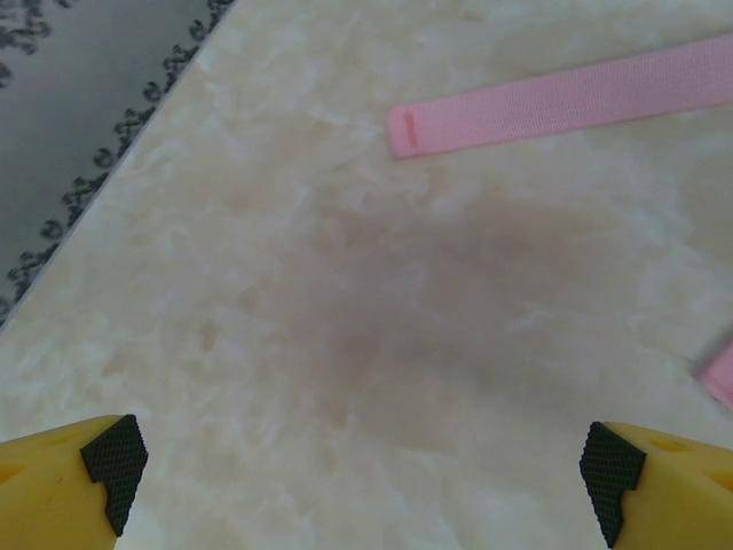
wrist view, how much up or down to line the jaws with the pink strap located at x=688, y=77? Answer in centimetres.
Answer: 6.6 up
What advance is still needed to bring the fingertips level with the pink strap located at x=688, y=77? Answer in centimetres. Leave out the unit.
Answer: 13.4
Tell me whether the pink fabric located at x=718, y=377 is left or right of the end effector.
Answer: right
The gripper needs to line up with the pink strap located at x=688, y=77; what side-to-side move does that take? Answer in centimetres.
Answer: 13.5 right
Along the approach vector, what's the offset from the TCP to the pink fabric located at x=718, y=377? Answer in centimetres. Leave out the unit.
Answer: 5.2
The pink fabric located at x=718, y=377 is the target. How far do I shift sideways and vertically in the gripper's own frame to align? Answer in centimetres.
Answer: 12.0 right and 2.4 down
